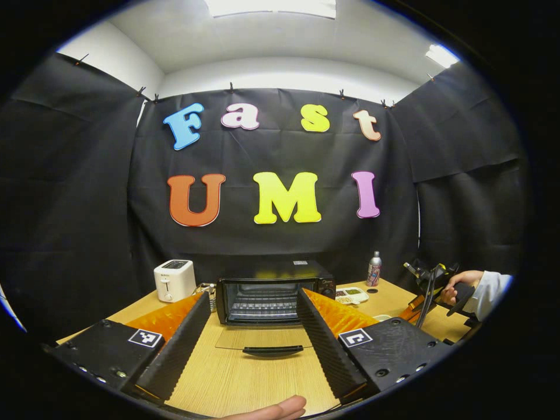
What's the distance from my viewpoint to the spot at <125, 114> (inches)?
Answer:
Around 24.5 inches.
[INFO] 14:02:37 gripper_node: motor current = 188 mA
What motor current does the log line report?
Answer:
188 mA
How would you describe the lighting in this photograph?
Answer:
The scene is lit from above by bright ceiling lights, which appear overexposed.
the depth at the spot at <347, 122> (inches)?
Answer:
That's 39.3 inches.
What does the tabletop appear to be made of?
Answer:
Wood or wood-effect laminate.
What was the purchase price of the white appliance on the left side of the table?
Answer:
The photo cannot show that.
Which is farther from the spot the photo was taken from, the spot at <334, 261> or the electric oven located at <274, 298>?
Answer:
The spot at <334, 261> is the more distant one.
